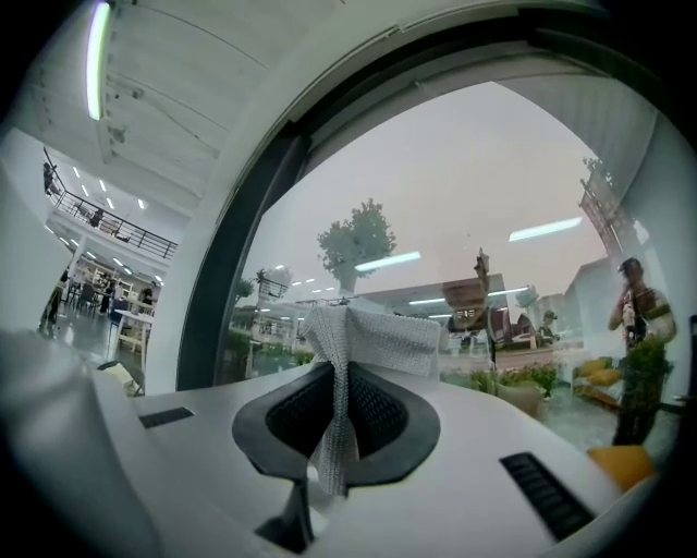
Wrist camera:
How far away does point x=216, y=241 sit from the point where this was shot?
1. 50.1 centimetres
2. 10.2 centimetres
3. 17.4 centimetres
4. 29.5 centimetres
1
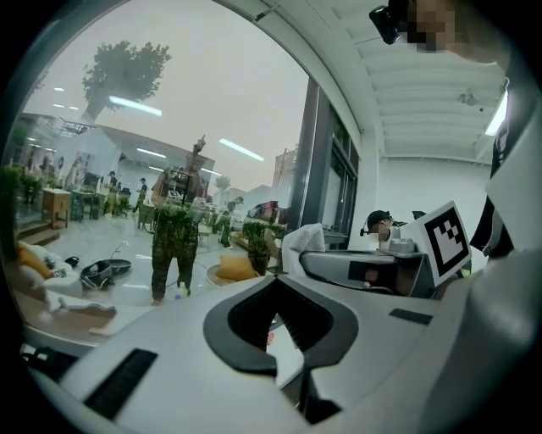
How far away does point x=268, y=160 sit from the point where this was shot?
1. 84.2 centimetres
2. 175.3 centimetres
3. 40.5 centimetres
1
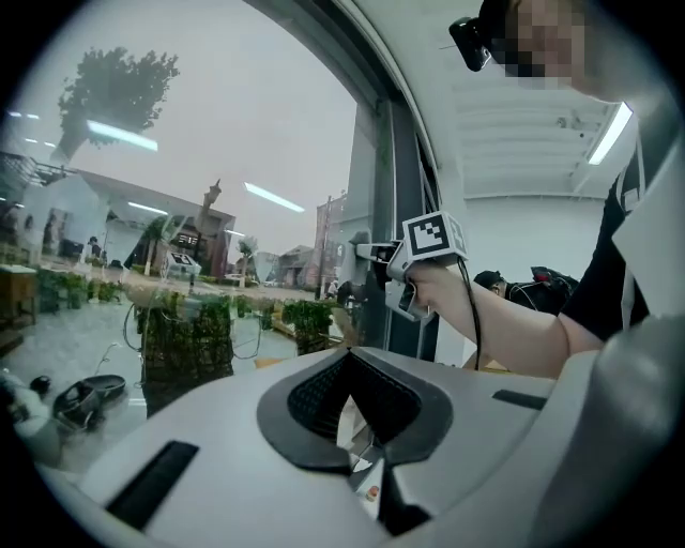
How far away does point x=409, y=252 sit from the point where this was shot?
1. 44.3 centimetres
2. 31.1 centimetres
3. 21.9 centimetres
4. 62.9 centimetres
3
